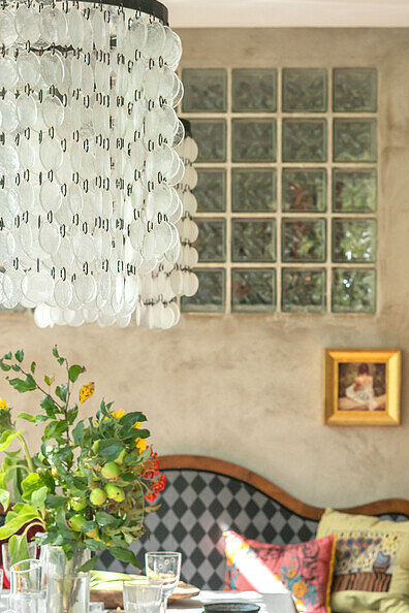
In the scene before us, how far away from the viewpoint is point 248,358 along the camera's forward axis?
512 centimetres

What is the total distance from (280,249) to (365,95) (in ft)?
2.62

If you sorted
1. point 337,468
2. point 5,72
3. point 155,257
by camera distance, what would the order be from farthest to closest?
point 337,468
point 155,257
point 5,72

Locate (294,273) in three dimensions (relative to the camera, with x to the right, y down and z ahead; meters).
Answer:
(0.41, -0.15, 5.15)

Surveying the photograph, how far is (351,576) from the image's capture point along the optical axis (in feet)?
15.2

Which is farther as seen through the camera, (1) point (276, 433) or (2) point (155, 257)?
(1) point (276, 433)

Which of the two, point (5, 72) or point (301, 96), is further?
point (301, 96)

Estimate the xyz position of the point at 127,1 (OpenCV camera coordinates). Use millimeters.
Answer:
(-152, -603, 2252)

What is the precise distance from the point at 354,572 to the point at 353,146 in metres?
1.91

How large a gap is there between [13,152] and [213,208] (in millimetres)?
2942

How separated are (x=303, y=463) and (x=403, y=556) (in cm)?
67

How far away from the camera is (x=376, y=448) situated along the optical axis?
506 cm

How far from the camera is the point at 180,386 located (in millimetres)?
5114

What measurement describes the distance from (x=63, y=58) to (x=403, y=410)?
317cm

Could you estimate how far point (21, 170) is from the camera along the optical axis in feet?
7.57

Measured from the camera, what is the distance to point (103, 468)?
2250 mm

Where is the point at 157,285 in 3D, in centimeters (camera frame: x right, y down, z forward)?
(-12, -6, 298)

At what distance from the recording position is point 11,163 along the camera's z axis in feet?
7.46

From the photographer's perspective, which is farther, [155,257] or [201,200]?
[201,200]

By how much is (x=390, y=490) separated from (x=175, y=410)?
1037 mm

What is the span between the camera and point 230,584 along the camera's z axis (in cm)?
465

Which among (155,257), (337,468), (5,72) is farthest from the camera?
(337,468)

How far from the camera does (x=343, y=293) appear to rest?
202 inches
